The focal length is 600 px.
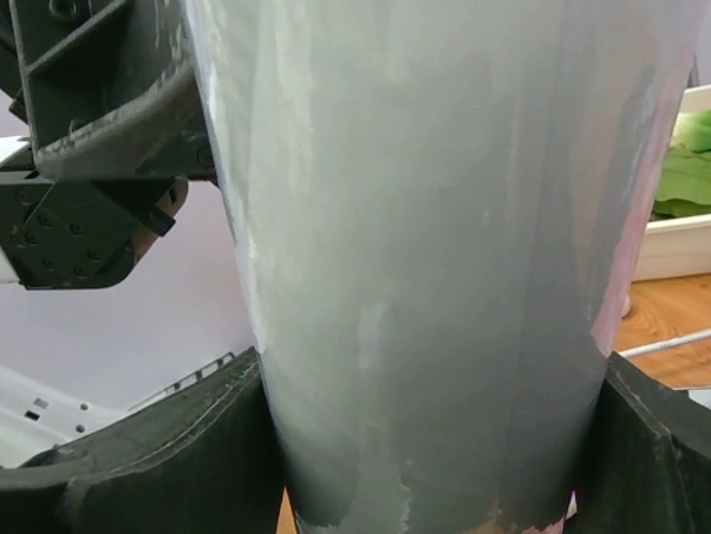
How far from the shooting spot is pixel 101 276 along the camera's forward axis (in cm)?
28.7

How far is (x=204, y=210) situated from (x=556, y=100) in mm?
676

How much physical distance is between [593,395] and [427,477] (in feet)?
0.105

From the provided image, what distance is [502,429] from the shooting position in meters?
0.086

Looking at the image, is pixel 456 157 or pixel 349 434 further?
pixel 349 434

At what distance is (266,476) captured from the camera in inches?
4.71

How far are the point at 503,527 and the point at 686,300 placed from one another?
0.502 metres

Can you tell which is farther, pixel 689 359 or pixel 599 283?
pixel 689 359

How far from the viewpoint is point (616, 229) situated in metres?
0.073

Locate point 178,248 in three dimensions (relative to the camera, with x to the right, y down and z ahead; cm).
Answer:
(-20.1, -2.0, 71.5)

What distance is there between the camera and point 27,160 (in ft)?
0.958

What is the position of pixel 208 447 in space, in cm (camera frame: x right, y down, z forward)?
(-2.1, 2.7, 9.1)

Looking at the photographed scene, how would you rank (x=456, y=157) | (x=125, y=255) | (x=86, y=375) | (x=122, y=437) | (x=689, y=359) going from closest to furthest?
(x=456, y=157)
(x=122, y=437)
(x=125, y=255)
(x=689, y=359)
(x=86, y=375)

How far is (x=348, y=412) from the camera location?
8.8 centimetres

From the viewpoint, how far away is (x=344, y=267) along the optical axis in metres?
0.074

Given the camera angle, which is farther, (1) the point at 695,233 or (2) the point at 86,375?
(2) the point at 86,375

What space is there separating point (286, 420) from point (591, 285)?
56 millimetres

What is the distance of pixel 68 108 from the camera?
153mm

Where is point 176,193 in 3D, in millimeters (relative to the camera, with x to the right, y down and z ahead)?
(-84, -35, 298)

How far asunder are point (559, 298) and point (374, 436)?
3.4cm

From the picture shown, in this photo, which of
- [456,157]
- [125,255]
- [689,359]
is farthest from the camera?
[689,359]

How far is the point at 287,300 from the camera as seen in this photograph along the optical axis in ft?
0.273
